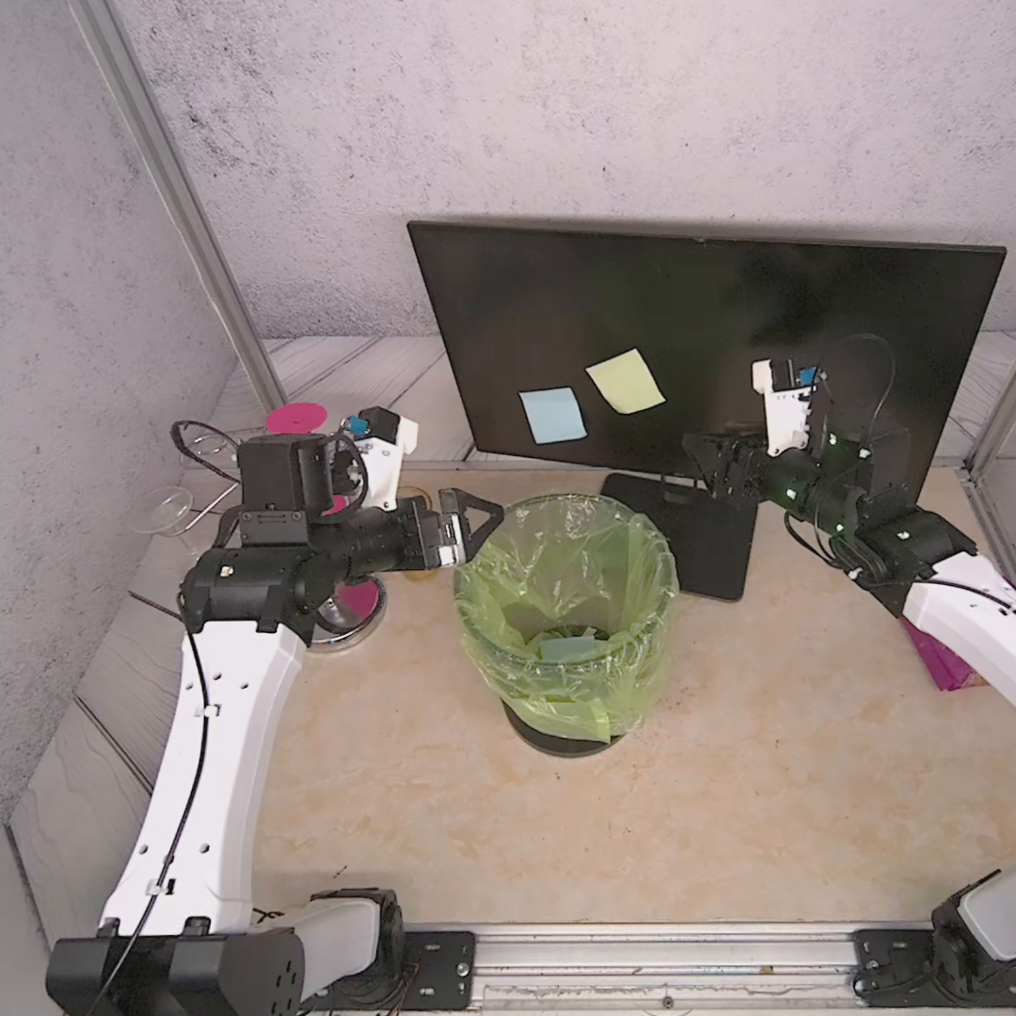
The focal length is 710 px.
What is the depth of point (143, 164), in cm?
85.1
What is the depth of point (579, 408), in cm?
92.5
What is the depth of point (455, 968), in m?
0.742
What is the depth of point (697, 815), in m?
0.854
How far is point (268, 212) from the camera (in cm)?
93.3
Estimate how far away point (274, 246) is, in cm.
96.7
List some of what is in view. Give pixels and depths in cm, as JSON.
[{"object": "pink chrome desk lamp", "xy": [360, 604], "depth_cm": 105.5}]
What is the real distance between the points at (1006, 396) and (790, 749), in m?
0.680
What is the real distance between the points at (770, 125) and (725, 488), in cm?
48.4
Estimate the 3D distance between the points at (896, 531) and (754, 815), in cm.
44.8
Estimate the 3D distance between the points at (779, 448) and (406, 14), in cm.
62.1
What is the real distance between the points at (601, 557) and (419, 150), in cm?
55.1
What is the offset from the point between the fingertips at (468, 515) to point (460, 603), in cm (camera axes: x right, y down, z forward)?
-1.4, 9.2, 2.6
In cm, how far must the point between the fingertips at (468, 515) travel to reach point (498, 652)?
13.9
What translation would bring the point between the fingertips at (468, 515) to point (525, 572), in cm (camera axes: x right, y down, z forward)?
4.3, 6.7, 12.4
